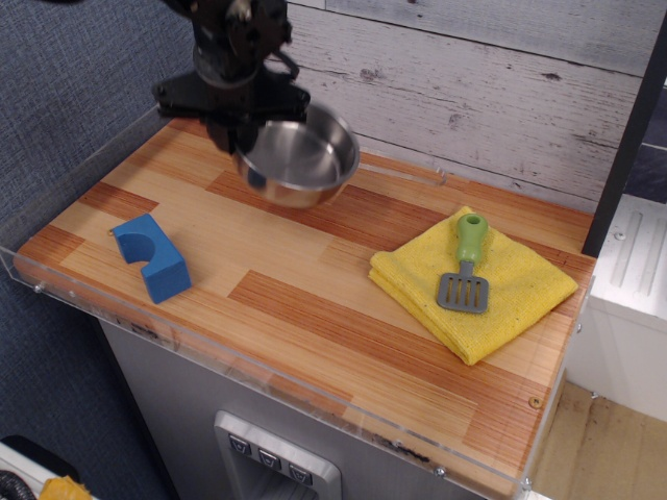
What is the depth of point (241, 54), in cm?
33.3
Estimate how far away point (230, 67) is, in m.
0.353
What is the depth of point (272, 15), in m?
0.347
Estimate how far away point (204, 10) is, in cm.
28.5
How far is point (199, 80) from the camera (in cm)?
41.4
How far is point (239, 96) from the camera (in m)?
0.396
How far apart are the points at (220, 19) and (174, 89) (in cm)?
12.2
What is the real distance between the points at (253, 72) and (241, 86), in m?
0.011
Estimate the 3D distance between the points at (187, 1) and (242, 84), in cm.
9.0
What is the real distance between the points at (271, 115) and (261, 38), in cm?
9.8
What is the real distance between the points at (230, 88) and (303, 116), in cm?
7.9
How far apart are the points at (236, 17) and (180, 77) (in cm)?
12.3
